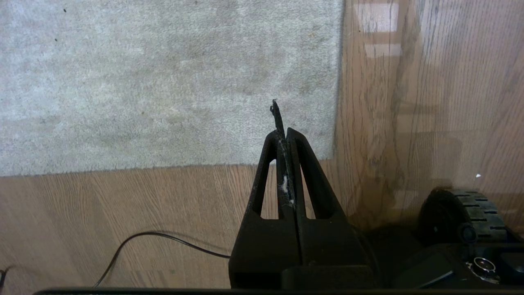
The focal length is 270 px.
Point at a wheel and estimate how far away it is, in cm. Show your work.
Location: (457, 209)
Opposite edges: (419, 217), (497, 214)
Size in the image = √((497 − 419)² + (217 − 214)²) = 78 px
True size ≈ 13.5 cm
Distance from the camera = focal length × true size ÷ size in the image = 270 × 13.5 ÷ 78 = 46.7 cm
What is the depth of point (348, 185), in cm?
52.1
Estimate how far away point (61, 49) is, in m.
0.423
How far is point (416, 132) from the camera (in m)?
0.471
